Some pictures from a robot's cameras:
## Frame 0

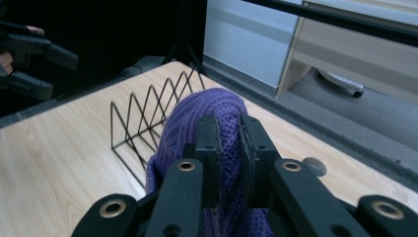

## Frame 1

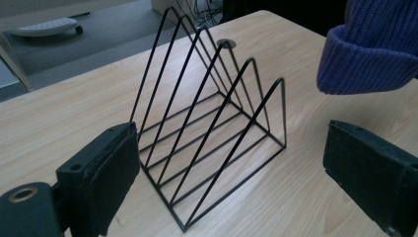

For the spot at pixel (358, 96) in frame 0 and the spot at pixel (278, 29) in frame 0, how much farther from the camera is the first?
approx. 1.0 ft
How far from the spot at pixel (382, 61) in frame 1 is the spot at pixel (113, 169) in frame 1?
approx. 0.9 ft
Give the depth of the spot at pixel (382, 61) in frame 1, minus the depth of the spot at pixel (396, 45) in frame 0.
-2.7 ft
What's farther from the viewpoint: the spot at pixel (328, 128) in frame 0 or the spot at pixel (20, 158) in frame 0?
the spot at pixel (328, 128) in frame 0
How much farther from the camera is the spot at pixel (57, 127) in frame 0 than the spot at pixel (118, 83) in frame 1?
0.3 ft
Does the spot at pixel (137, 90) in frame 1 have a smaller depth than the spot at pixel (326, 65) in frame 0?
yes
